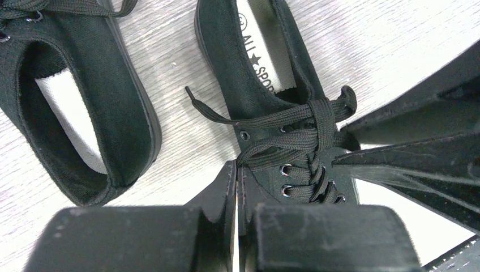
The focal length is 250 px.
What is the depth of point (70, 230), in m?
0.032
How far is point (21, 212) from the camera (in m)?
0.190
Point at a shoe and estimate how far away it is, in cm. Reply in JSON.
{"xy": [285, 116], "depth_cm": 13.9}
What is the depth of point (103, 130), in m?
0.136
